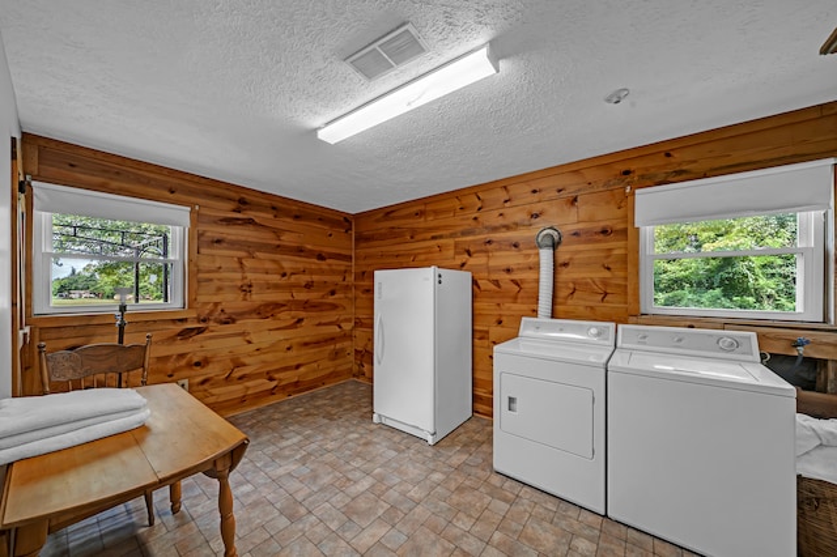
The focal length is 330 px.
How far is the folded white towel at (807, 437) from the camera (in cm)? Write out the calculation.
Endpoints: (798, 413), (799, 456)
True size ≈ 21.1 cm
Size in the image = √((799 − 798)² + (456 − 413)²) = 43 px
Depth = focal length × true size / size in the image = 330 × 21.1 / 43 = 161.9 cm
